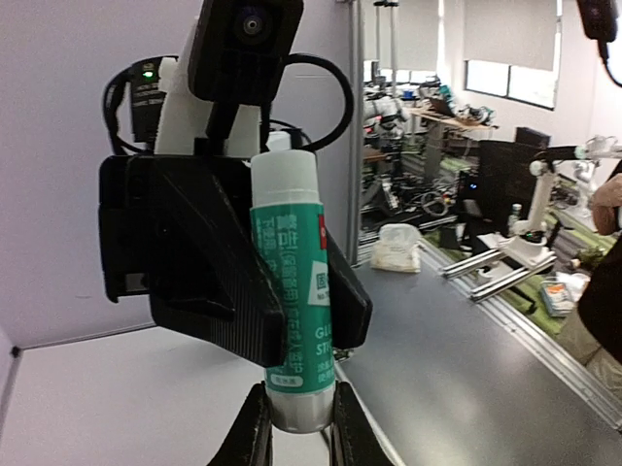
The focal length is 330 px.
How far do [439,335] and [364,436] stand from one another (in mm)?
745

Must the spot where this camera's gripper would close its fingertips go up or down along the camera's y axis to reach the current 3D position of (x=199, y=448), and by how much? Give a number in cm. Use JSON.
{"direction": "down", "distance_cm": 34.9}

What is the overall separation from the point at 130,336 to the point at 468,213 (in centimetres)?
168.6

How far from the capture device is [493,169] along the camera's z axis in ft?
5.886

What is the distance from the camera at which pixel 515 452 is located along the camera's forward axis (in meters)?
0.419

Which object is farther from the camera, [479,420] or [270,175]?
[479,420]

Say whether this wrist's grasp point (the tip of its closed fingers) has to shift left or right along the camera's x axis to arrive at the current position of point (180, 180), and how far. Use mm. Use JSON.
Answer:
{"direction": "left", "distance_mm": 38}

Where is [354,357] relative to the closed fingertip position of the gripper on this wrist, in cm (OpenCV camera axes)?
(11.4, 22.9, 58.4)

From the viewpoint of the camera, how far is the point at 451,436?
0.481 meters

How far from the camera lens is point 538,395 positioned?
0.513 m

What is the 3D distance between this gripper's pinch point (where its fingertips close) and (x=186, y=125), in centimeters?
11.5

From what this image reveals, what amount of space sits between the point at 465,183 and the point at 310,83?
2.377m

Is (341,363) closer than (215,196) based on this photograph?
No

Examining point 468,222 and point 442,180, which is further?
point 442,180

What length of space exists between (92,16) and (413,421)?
99.0cm

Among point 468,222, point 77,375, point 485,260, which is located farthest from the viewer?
point 468,222

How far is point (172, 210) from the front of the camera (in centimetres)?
9.5

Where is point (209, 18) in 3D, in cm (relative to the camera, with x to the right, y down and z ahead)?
(-3.2, -7.1, 9.5)

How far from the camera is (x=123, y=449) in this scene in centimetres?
46.8

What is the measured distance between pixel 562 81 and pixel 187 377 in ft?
17.886

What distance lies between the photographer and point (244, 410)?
0.076 meters

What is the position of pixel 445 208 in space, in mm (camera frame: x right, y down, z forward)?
(1255, -171, 2713)

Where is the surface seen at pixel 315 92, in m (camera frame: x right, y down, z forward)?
(0.031, -0.313, 0.725)

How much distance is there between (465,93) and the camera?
512.4 centimetres

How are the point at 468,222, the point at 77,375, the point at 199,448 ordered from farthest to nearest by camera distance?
the point at 468,222 → the point at 77,375 → the point at 199,448

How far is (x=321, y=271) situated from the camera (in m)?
0.081

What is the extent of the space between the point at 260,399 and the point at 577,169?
4076 mm
